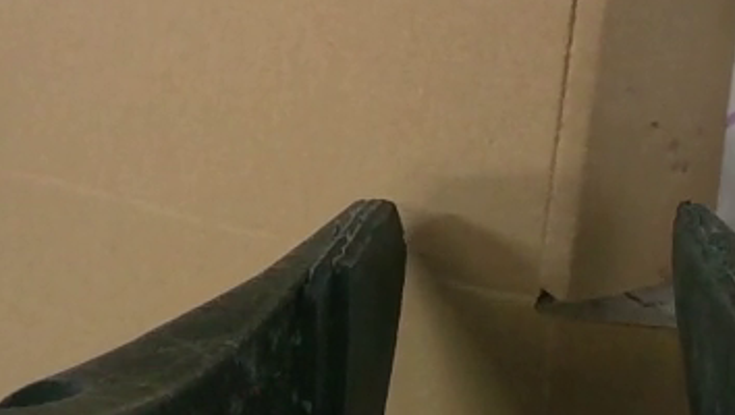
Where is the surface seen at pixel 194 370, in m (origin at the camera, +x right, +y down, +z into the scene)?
(-0.014, 0.014, 0.085)

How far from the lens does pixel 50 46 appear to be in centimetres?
23.9

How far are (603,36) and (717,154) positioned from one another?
2.29 inches

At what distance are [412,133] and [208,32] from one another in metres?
0.06

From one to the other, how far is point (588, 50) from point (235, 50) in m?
0.08

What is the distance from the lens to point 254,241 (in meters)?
0.19

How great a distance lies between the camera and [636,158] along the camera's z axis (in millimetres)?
149

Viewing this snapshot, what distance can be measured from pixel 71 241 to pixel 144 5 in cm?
5.9

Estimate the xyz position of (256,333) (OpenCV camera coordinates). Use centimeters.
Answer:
(-1.0, 1.2, 9.5)

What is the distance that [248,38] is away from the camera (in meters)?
0.19

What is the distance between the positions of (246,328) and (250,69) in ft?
0.33

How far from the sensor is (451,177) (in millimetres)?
153

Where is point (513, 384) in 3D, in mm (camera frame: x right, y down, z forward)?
(24, 28, 147)

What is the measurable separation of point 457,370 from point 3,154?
151 mm

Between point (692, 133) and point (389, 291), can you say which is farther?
point (692, 133)

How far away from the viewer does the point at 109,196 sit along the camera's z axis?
8.68 inches

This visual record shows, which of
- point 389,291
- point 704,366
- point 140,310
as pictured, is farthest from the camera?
point 140,310

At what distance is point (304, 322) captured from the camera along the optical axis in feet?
0.34

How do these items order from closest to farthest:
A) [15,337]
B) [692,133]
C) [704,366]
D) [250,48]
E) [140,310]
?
[704,366] < [692,133] < [250,48] < [140,310] < [15,337]

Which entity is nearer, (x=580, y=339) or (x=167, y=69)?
(x=580, y=339)

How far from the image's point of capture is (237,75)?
0.19 metres

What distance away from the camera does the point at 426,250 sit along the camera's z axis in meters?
0.16

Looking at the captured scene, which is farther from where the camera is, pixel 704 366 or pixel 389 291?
pixel 389 291
